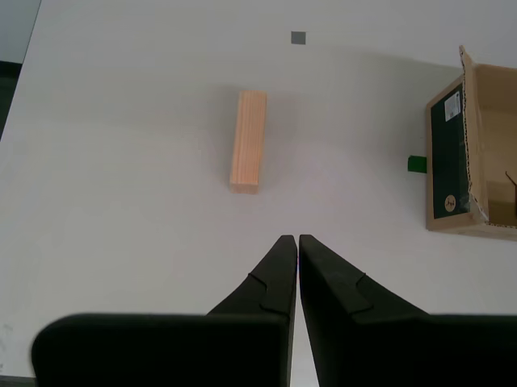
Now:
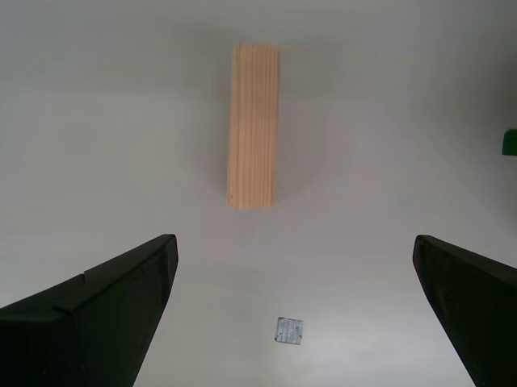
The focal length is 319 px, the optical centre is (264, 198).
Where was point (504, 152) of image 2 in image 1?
[409, 169]
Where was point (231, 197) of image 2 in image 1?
[233, 175]
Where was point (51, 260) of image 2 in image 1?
[97, 226]
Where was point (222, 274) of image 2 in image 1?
[220, 241]
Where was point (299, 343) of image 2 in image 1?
hidden
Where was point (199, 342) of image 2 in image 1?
[200, 291]
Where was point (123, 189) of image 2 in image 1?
[156, 180]
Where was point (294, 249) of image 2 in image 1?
[271, 226]
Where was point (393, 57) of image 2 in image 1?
[336, 109]
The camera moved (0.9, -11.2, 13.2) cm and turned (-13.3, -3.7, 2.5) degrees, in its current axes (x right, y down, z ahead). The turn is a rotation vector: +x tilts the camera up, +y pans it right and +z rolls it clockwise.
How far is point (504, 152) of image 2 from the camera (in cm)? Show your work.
Same point in image 1: (409, 169)
Lens distortion: small
Without the rotation = (409, 169) rotated by (13.3, 3.7, -2.5) degrees = (440, 81)
Shift in y = 81 - 152 = -71 px
Pixels from centre = 81 - 198 = -117 px
Depth = (focal length × move down - pixels from centre × move ahead) / shift = (319 × (-11.2) - (-117) × 13.2) / (-71) = (-3572.8 - (-1544.4)) / (-71) = -2028.4 / (-71) = 28.6 cm
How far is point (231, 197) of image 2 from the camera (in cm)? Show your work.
Same point in image 1: (233, 175)
Lens distortion: small
Without the rotation = (233, 175) rotated by (13.3, 3.7, -2.5) degrees = (250, 99)
Shift in y = 99 - 197 = -98 px
Pixels from centre = 99 - 198 = -99 px
Depth = (focal length × move down - pixels from centre × move ahead) / shift = (319 × (-11.2) - (-99) × 13.2) / (-98) = (-3572.8 - (-1306.8)) / (-98) = -2266 / (-98) = 23.1 cm
